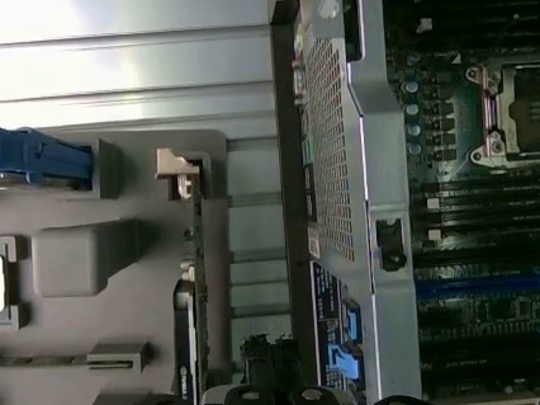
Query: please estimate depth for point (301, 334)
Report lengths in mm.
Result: 344 millimeters
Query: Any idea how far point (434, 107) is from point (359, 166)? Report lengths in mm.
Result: 170 millimeters
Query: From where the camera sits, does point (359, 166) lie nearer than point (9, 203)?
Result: yes
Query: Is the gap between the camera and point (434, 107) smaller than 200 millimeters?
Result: no
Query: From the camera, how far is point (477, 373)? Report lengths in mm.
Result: 347 millimeters
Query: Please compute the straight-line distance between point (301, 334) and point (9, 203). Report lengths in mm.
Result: 223 millimeters
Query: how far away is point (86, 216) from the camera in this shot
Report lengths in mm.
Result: 344 millimeters
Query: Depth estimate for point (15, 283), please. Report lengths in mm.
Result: 337 millimeters
